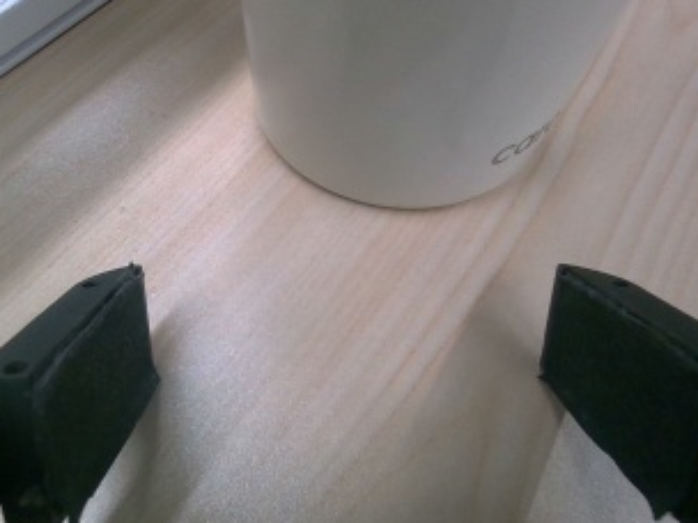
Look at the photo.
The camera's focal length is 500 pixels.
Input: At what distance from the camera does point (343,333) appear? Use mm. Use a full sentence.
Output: Relative to the camera, point (343,333) sits at a depth of 108 mm.
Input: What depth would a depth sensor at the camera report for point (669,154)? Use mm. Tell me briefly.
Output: The depth at point (669,154) is 142 mm.
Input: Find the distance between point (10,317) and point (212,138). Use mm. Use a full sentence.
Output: Point (212,138) lies at a distance from point (10,317) of about 66 mm.
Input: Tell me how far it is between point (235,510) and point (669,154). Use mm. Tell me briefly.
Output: The straight-line distance between point (235,510) and point (669,154) is 140 mm.
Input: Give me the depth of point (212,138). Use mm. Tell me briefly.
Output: Looking through the camera, point (212,138) is about 131 mm away.
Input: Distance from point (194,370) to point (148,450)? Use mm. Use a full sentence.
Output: Taking depth into account, point (148,450) and point (194,370) are 18 mm apart.
